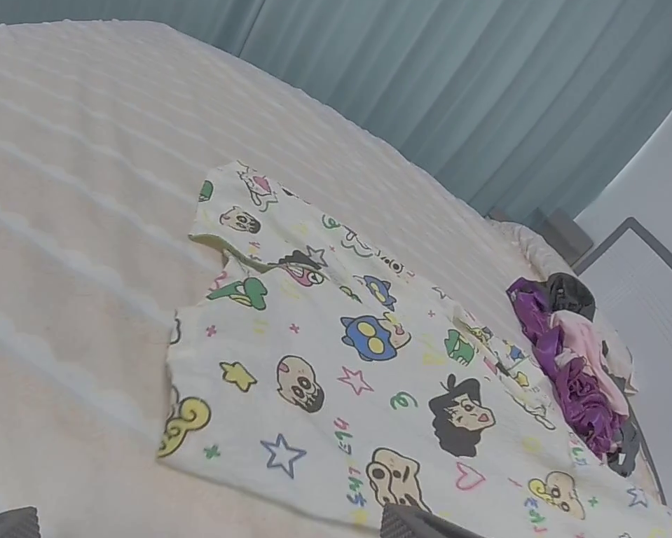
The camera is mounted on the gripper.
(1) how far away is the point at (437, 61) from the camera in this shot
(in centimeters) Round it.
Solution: Around 148 cm
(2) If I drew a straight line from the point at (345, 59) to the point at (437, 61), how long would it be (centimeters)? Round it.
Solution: Around 38 cm
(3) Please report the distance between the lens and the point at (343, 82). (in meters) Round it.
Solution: Around 1.54 m
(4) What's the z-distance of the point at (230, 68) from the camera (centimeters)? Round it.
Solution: Around 95 cm
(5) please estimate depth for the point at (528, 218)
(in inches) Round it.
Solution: Around 75 in
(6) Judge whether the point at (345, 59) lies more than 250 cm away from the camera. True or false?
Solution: False
